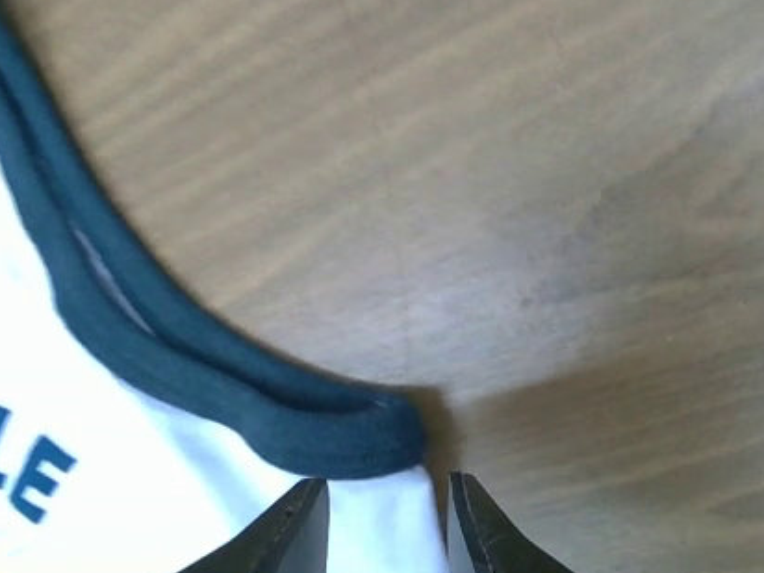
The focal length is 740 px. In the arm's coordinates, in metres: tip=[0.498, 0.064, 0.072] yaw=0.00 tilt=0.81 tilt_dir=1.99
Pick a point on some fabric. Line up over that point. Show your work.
Fabric: pixel (43, 431)
Spot straight below the gripper: (452, 452)
Gap right in the image ≈ -0.141 m
Gap up in the image ≈ -0.004 m
Image right, in the arm's axes = (cos(yaw), sin(yaw)) = (cos(0.00), sin(0.00)) = (1.000, 0.000)
Image up, in the arm's axes = (-sin(yaw), cos(yaw)) = (0.000, 1.000)
Move = gap right × image right + gap up × image up = -0.141 × (1.000, 0.000) + (-0.004) × (0.000, 1.000) = (-0.141, -0.004) m
Target = tip + move = (0.498, 0.064) + (-0.141, -0.004) = (0.357, 0.060) m
Distance to move = √((-0.141)² + (-0.004)²) = 0.141 m
Lined up before moving (within 0.02 m)? 0.141 ≥ 0.02, so no
